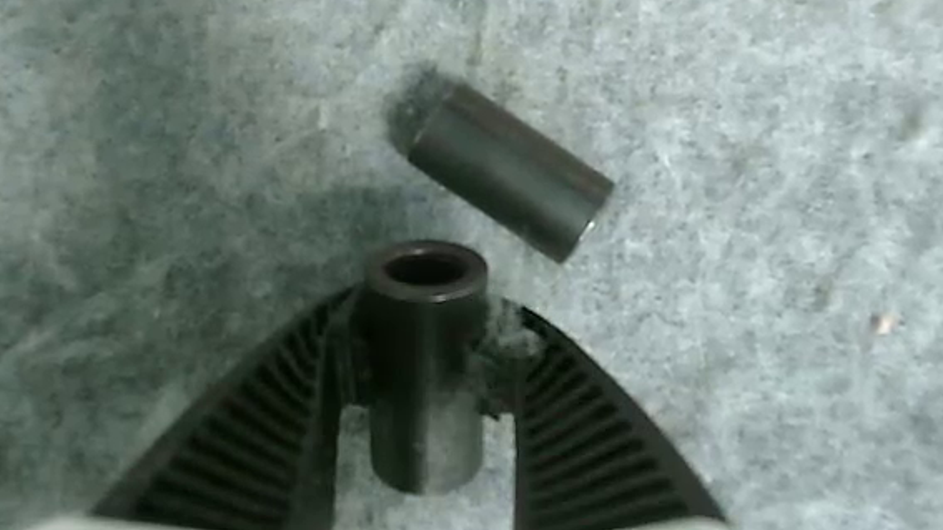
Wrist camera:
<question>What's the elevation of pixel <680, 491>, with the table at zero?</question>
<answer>approximately 1.9 inches</answer>
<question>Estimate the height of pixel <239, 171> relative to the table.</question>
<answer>approximately 0.0 inches</answer>
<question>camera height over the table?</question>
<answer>approximately 5.3 inches</answer>
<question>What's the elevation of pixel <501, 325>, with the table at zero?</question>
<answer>approximately 0.8 inches</answer>
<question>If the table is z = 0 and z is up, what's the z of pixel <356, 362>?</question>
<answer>approximately 0.8 inches</answer>
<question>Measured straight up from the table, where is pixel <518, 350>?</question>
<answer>approximately 1.0 inches</answer>
